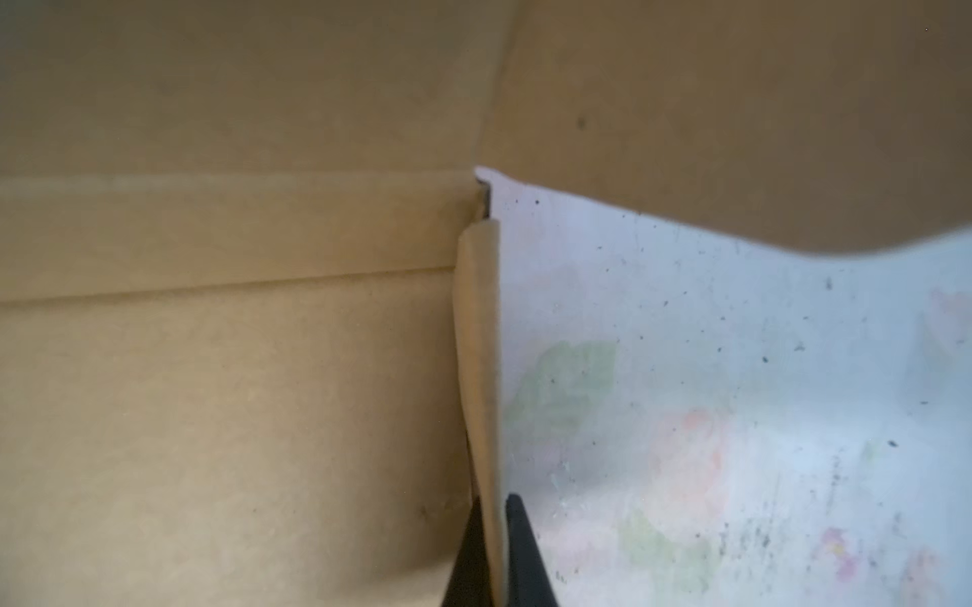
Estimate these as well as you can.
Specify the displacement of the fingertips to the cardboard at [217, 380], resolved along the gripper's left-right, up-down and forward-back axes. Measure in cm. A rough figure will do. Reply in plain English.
You'd move 7 cm left, 3 cm up and 1 cm forward.
